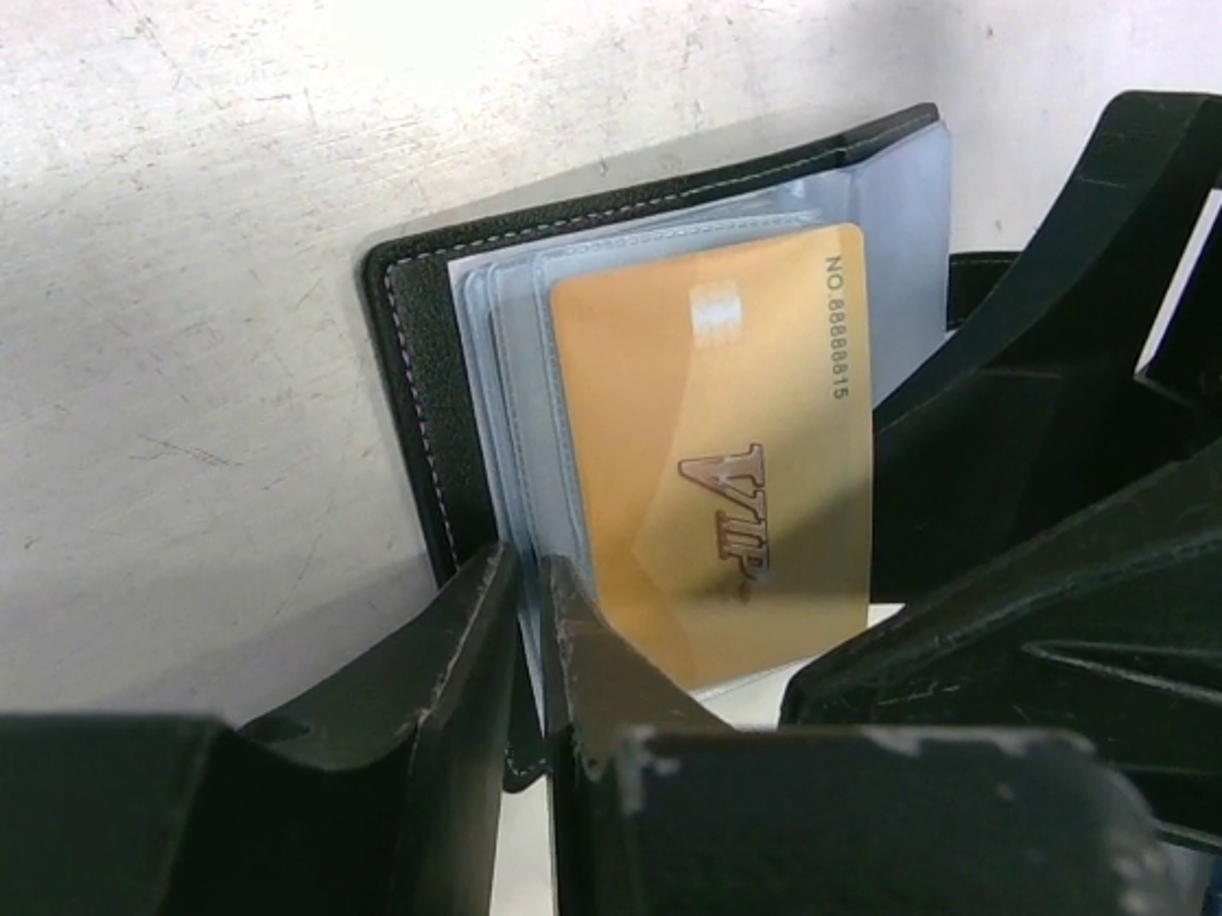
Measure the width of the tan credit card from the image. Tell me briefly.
I'd put it at 55 mm.
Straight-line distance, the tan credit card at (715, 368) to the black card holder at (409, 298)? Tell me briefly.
Around 53 mm, point to point.
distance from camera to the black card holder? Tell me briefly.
Around 132 mm.
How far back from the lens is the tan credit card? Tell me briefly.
Roughly 147 mm.
